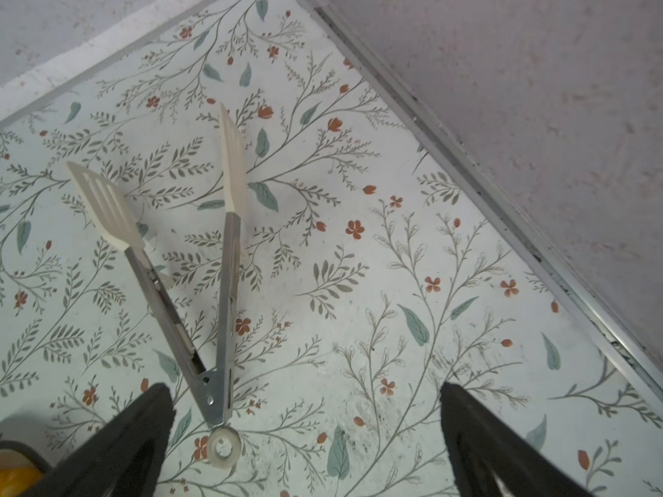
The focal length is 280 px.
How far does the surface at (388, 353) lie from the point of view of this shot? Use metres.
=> The depth is 0.233 m.
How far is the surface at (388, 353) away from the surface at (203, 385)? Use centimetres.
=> About 14.2 cm apart.
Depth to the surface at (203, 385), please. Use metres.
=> Depth: 0.188 m.
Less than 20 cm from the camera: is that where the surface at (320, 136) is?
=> No.
